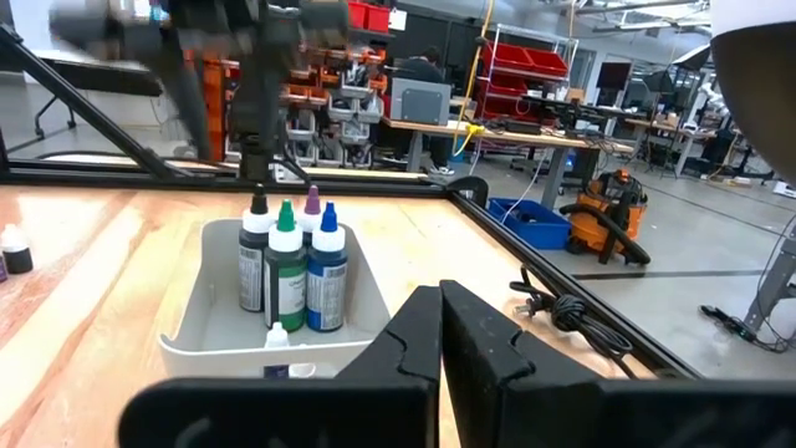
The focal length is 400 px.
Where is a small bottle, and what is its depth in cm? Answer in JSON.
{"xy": [327, 260], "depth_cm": 33.8}
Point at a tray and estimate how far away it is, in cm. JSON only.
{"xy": [214, 334], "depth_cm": 34.5}
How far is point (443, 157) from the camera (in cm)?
352.8
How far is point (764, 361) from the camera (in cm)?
185.8
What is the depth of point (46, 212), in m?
0.513
